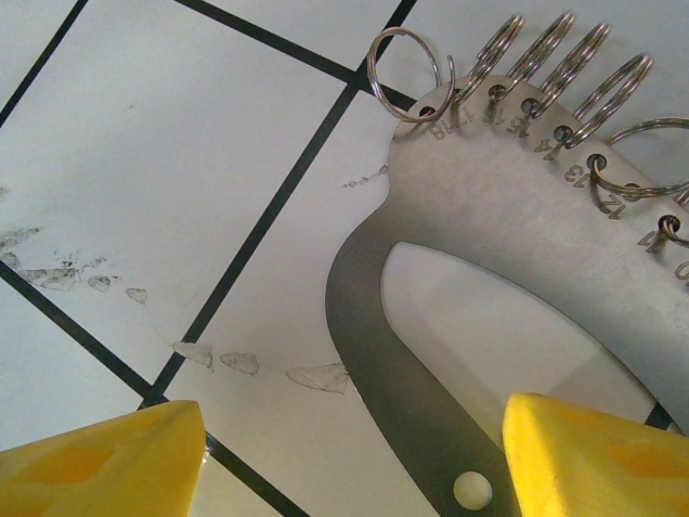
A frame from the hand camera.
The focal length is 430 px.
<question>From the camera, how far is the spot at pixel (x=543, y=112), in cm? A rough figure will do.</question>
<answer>10 cm.</answer>
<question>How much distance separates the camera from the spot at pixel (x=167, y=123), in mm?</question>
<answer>126 mm.</answer>
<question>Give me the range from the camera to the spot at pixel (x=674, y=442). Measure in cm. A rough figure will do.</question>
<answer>7 cm.</answer>
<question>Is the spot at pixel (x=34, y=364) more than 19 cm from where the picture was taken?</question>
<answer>No.</answer>
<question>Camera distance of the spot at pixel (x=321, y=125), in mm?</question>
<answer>116 mm.</answer>
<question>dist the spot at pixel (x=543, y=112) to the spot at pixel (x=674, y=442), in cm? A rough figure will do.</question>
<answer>7 cm.</answer>
